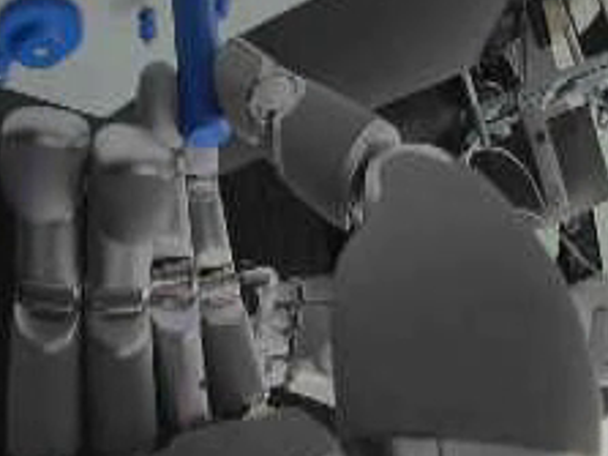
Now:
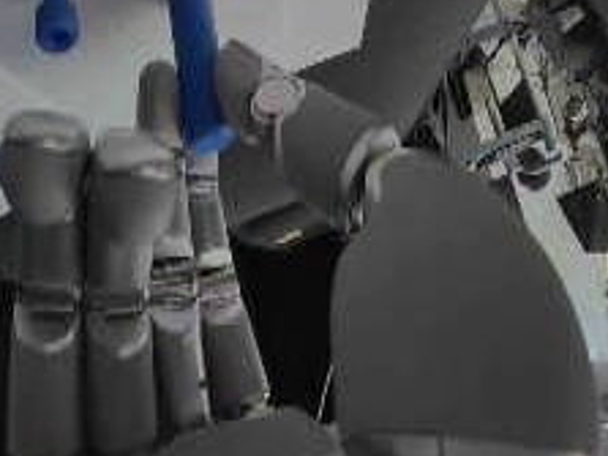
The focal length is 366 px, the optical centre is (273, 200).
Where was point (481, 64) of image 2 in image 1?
out of view
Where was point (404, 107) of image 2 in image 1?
[489, 3]
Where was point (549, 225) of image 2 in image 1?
out of view
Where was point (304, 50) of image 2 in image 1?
out of view
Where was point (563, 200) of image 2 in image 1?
out of view
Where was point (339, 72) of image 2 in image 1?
out of view
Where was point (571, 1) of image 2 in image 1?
out of view
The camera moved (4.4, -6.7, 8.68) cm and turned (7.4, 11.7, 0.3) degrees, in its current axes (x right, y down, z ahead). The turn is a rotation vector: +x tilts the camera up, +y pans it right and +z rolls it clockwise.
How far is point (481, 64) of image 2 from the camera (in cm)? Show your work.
In image 1: out of view, so can't triangulate
Depth ≈ 125.4 cm
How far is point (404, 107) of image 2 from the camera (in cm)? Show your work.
In image 1: (489, 3)
Lens distortion: too large to triangulate
Depth ≈ 38.6 cm
